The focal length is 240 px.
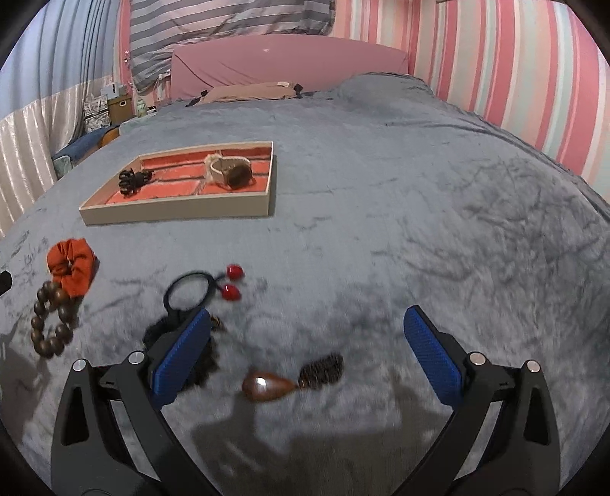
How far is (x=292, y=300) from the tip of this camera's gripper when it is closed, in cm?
8.1

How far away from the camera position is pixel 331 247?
0.861 feet

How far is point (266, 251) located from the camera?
0.255 metres

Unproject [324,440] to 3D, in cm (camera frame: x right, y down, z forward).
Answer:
(1.3, 13.4, 11.8)

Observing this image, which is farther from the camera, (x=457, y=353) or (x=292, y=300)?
(x=292, y=300)

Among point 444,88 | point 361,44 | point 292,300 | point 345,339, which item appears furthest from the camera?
point 361,44

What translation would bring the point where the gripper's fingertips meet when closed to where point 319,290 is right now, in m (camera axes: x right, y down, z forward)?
(0.013, 0.008, 0.088)

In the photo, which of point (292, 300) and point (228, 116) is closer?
point (292, 300)

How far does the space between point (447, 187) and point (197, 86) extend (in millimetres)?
1973

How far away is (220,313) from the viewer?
19.3cm

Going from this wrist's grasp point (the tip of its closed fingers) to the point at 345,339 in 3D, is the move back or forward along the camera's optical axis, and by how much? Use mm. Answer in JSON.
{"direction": "forward", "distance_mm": 51}

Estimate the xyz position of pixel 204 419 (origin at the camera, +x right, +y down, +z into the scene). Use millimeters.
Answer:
(-71, 126, 121)

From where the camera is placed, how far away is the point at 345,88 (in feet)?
4.367

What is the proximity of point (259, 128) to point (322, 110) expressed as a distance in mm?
474

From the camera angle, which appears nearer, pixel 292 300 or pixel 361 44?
pixel 292 300

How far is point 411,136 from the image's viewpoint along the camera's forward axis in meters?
0.581

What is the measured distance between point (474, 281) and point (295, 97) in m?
1.540

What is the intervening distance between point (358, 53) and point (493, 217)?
73.42 inches

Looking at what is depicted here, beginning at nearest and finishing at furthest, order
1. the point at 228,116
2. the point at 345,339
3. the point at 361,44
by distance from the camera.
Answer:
1. the point at 345,339
2. the point at 228,116
3. the point at 361,44

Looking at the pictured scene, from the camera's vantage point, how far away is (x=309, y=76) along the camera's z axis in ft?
4.950

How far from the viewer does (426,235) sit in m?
0.280

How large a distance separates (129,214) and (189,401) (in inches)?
10.69

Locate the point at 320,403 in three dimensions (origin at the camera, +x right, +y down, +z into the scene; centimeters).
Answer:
(1.1, 11.5, 14.1)

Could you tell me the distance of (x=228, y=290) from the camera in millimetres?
200

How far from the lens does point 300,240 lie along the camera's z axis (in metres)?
0.269

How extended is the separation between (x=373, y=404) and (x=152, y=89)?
2492 mm

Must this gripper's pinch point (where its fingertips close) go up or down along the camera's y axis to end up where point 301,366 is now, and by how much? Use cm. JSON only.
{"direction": "down", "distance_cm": 5.7}
